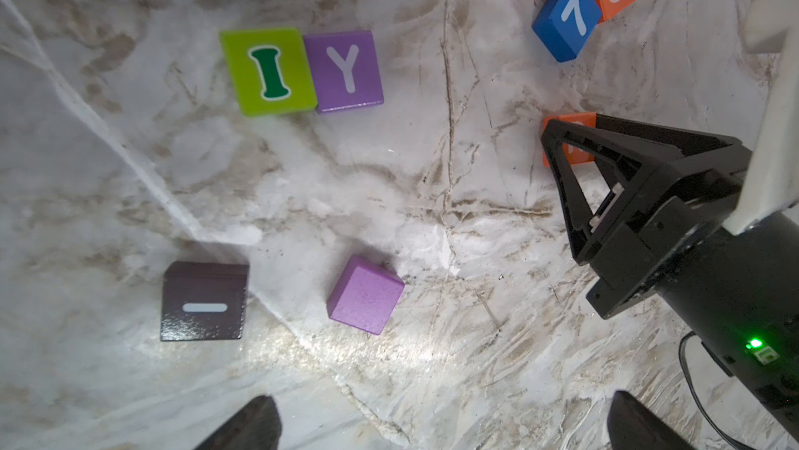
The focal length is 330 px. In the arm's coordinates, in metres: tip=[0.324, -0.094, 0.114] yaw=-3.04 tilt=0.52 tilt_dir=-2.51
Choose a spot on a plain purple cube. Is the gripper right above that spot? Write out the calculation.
Plain purple cube: pixel (365, 295)
Where the gripper would land: (370, 292)
Offset right in the image: about -0.003 m
Offset up in the image: about -0.001 m
Image right, in the arm's axes = (cos(yaw), sin(yaw)) = (cos(-3.04), sin(-3.04)) = (-0.995, -0.101)
Image up, in the arm's axes = (-sin(yaw), cos(yaw)) = (0.101, -0.995)
Move = offset right * image right + offset up * image up = -0.003 * (-0.995, -0.101) + (-0.001) * (0.101, -0.995) = (0.003, 0.001) m
New position = tip + move = (0.324, -0.094) + (0.003, 0.001) = (0.327, -0.093) m
Distance to move = sqrt(0.003^2 + 0.001^2) = 0.003 m
Lined up (within 0.02 m)? 0.003 < 0.02, so yes
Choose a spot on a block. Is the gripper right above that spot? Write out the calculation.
Block: pixel (267, 57)
Where the gripper would land: (370, 292)
Offset right in the image: about -0.037 m
Offset up in the image: about 0.100 m
Image right, in the arm's axes = (cos(yaw), sin(yaw)) = (cos(-3.04), sin(-3.04)) = (-0.995, -0.101)
Image up, in the arm's axes = (-sin(yaw), cos(yaw)) = (0.101, -0.995)
Move = offset right * image right + offset up * image up = -0.037 * (-0.995, -0.101) + 0.100 * (0.101, -0.995) = (0.047, -0.096) m
New position = tip + move = (0.324, -0.094) + (0.047, -0.096) = (0.371, -0.190) m
Distance to move = sqrt(0.047^2 + (-0.096)^2) = 0.107 m
Lined up (within 0.02 m)? 0.107 >= 0.02, so no
